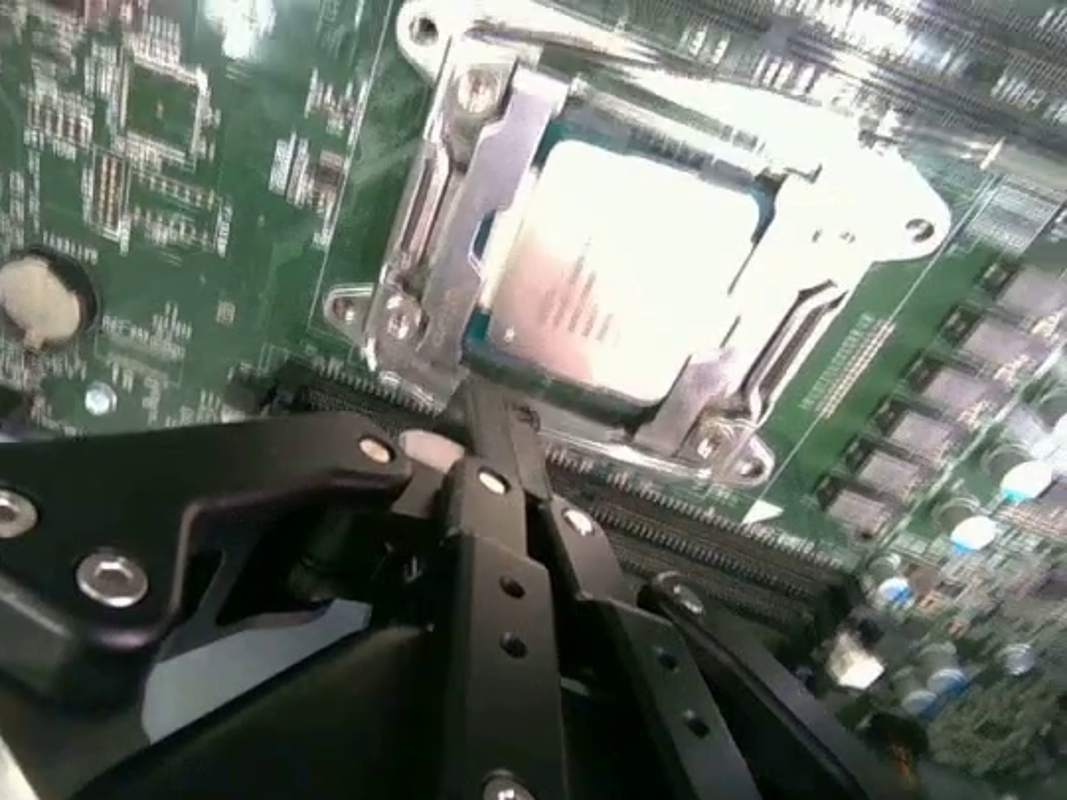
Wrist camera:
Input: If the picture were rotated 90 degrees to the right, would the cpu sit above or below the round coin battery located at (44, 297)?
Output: below
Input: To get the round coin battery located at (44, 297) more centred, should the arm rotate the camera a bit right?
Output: no
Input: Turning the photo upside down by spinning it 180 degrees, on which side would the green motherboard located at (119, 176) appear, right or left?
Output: right
